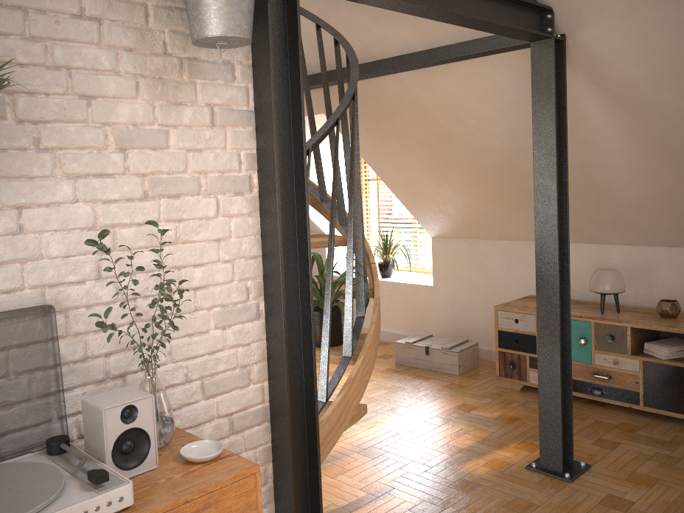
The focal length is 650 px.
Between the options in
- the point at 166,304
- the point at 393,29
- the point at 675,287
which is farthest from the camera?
the point at 675,287

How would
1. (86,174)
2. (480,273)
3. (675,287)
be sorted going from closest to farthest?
(86,174) < (675,287) < (480,273)

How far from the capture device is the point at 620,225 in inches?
187

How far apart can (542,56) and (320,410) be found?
216 centimetres

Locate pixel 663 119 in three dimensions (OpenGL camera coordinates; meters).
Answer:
(1.81, 0.77, -3.69)

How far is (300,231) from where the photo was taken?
2.24m

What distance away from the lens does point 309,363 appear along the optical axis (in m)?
2.28

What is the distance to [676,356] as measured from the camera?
433 centimetres

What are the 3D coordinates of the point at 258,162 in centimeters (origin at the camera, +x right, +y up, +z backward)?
(-28, 31, -216)

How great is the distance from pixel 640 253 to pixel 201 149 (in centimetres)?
391

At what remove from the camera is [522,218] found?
17.1ft

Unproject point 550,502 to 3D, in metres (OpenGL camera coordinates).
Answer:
(1.05, -1.23, -3.37)

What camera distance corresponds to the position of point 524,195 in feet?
16.2

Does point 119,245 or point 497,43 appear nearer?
point 119,245

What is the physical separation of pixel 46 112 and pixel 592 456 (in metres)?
3.49

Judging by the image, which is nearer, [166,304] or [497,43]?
[166,304]

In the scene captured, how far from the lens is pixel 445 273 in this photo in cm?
614

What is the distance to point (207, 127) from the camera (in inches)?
79.4

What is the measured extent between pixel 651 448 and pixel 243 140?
10.5ft

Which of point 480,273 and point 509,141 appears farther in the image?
point 480,273

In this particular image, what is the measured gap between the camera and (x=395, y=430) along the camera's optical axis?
4.37 meters

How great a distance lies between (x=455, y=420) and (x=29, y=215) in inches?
137

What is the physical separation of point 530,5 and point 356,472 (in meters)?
2.68
